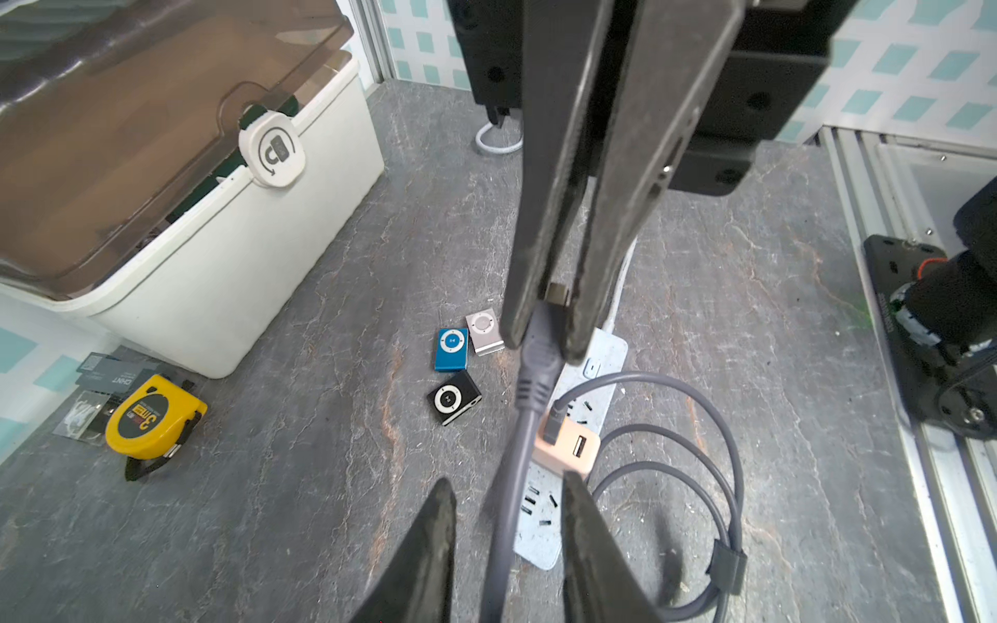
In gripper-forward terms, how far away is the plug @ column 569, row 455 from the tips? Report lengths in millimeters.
89 mm
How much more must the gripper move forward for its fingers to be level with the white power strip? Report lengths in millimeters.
81 mm
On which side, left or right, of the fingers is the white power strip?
right
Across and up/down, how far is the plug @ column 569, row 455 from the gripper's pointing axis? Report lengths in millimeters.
41 mm right and 88 mm down
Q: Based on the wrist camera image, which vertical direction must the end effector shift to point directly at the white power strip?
down
